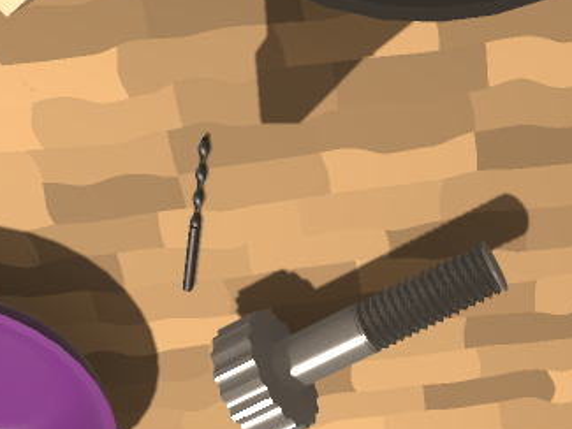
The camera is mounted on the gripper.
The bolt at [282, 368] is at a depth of 22.1 cm.
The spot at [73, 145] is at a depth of 22.1 cm.
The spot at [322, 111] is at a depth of 21.1 cm.
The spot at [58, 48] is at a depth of 20.9 cm.
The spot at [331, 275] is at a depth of 23.5 cm.
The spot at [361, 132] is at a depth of 21.3 cm.
